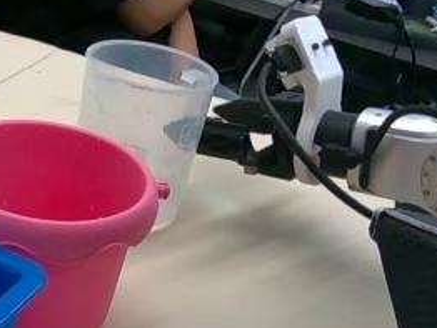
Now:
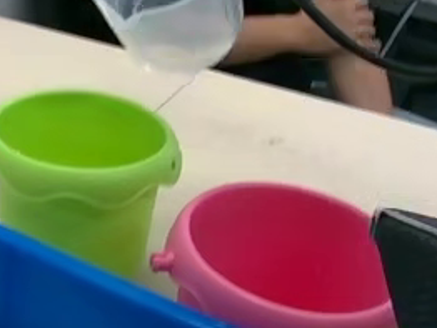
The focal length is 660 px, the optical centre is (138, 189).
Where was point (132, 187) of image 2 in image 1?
out of view
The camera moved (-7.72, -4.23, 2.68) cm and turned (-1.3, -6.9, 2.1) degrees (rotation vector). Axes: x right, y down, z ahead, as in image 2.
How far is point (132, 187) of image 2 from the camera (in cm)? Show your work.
In image 1: out of view, so can't triangulate
Depth by eye ≈ 34.4 cm
